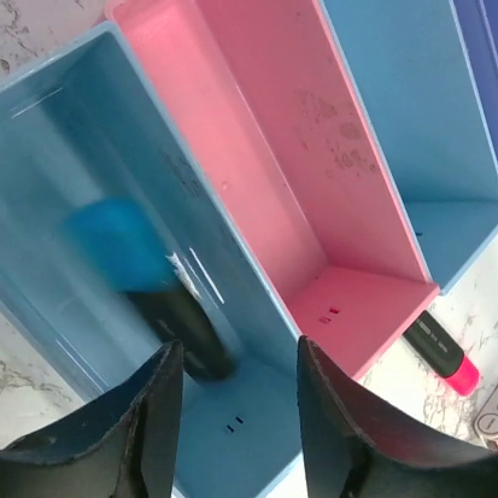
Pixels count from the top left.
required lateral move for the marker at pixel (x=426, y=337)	right
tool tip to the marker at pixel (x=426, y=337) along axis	0.10 m
